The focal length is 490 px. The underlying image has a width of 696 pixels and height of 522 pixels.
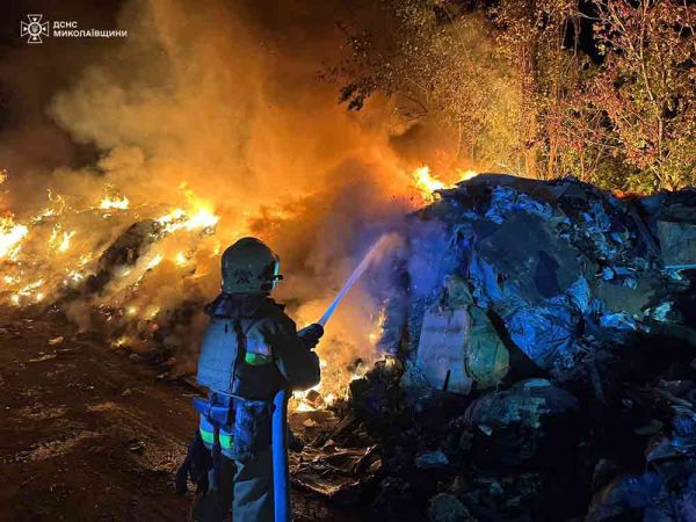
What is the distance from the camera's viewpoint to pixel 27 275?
10789 millimetres

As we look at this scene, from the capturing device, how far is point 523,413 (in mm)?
4516

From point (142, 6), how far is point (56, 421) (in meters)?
12.3

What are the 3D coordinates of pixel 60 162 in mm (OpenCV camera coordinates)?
(-8625, -2945, 14820)

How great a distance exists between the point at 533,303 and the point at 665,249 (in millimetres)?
1698

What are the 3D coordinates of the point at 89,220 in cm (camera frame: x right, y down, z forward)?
(-594, -92, 1136)

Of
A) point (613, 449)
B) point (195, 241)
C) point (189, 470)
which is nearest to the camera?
point (189, 470)

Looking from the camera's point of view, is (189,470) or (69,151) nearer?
(189,470)

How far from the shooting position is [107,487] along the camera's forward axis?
4305 mm

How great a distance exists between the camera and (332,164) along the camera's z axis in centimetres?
1347

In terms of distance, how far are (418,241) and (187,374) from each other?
3830 millimetres

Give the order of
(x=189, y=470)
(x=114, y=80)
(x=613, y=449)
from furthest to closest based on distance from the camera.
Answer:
(x=114, y=80), (x=613, y=449), (x=189, y=470)

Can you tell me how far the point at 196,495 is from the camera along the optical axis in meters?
2.91

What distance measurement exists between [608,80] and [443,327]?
6.58 m

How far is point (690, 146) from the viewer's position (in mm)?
8500

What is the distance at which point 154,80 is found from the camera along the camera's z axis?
44.3 feet

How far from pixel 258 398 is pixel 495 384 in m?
3.26

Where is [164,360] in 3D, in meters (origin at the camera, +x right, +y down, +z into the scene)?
(-2.88, 1.55, 7.72)

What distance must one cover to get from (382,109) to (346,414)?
31.6 feet

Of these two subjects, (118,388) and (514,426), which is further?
(118,388)

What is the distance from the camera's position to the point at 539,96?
10125 mm

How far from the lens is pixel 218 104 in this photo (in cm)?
1329

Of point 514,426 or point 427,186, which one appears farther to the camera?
point 427,186
